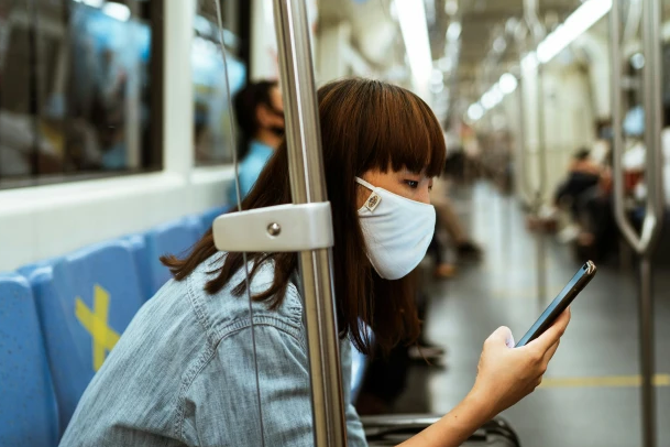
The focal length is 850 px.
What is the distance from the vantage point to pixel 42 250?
222 centimetres

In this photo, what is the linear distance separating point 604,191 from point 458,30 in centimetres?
496

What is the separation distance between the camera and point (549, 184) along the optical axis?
46.2 feet

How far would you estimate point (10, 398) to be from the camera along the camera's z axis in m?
1.63

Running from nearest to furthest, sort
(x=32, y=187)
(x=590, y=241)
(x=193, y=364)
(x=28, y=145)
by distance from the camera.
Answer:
(x=193, y=364) → (x=32, y=187) → (x=28, y=145) → (x=590, y=241)

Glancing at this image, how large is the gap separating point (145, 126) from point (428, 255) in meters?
3.87

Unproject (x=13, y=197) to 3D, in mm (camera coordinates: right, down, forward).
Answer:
(-830, -67, 2229)

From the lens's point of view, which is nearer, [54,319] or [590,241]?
[54,319]

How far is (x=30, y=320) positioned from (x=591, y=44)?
437 inches

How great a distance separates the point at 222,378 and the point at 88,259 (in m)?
1.22

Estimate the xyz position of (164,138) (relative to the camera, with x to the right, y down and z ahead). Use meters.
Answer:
(-0.77, -0.38, 3.86)

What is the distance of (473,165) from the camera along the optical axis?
87.6ft

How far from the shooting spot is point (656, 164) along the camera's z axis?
2632 millimetres

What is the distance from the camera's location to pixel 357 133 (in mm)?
1111

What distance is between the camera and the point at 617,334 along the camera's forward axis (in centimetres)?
485

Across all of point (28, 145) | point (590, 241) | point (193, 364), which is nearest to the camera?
point (193, 364)

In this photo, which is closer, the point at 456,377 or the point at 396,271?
the point at 396,271

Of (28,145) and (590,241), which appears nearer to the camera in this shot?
(28,145)

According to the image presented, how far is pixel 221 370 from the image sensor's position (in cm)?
101

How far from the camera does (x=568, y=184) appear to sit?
10288 millimetres

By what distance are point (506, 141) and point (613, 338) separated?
16.8 metres

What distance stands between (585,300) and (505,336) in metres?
5.10

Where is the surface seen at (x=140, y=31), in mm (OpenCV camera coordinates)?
(-856, -845, 3781)
